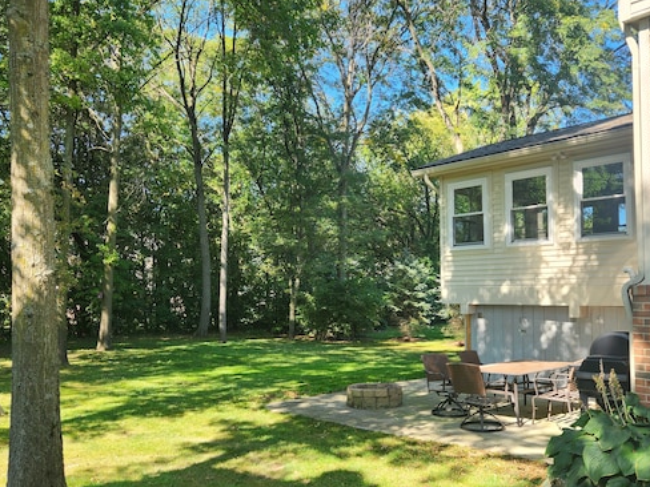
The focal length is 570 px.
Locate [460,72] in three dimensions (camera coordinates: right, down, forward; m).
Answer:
(5.98, -7.55, 25.37)

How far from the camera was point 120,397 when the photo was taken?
422 inches

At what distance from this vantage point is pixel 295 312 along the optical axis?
24639 millimetres

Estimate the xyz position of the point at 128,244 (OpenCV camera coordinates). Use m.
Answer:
(-8.80, 0.04, 25.84)

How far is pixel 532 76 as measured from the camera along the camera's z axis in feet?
73.5

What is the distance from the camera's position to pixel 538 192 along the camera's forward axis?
11222 mm

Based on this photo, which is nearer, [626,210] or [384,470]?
[384,470]

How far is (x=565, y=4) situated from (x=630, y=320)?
19480 mm

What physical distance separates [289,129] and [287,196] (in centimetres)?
297

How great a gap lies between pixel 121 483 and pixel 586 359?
6.51m

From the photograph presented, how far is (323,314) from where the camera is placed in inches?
909

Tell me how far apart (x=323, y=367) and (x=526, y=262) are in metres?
6.08

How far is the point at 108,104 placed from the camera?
62.6 feet

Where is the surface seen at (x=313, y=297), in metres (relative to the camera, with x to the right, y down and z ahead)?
(-0.45, 2.19, 23.11)

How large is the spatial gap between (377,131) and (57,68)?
17273mm

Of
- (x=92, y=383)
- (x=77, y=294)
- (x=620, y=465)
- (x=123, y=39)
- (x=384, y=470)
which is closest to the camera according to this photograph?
(x=620, y=465)

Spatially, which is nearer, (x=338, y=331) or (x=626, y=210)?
(x=626, y=210)

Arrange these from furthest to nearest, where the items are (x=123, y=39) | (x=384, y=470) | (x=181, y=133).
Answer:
(x=181, y=133) → (x=123, y=39) → (x=384, y=470)

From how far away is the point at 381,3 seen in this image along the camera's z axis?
26.1 m

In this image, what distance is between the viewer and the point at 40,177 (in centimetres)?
481

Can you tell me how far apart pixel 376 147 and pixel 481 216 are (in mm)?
17228

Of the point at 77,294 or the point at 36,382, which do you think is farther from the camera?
the point at 77,294

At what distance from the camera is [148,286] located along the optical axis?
26444 mm
